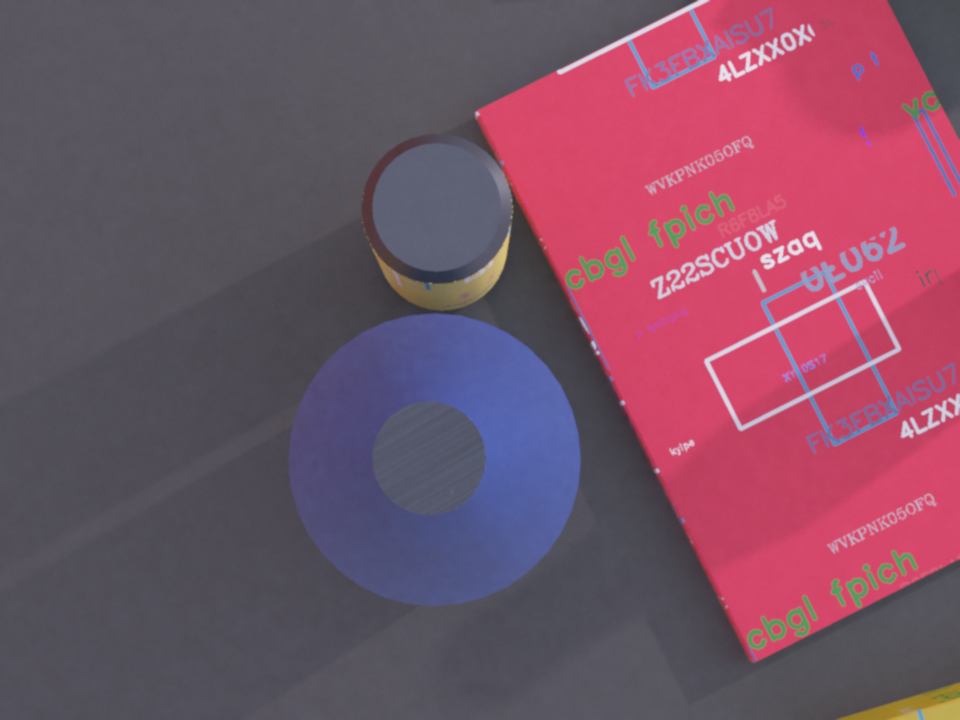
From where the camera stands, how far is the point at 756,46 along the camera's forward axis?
868 millimetres

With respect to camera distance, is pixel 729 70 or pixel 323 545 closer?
pixel 323 545

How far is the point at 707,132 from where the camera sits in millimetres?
866

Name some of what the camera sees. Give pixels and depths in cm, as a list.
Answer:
- can (438, 220): 74.2 cm

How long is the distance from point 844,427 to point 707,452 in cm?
5.6

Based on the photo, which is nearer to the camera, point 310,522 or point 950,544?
point 310,522

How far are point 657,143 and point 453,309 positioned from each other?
10.7cm

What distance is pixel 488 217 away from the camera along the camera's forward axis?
0.742m

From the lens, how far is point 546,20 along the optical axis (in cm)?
88.1

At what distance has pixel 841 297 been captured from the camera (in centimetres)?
86.3

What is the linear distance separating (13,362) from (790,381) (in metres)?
0.318

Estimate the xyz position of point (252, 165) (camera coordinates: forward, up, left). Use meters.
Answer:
(0.878, 0.080, 0.094)

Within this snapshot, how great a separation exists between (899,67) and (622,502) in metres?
0.211

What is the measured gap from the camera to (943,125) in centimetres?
86.6

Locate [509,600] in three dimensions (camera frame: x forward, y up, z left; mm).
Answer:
(869, -98, -12)

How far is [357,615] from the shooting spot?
86.9cm

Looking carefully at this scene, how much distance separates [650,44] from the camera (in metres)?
0.868
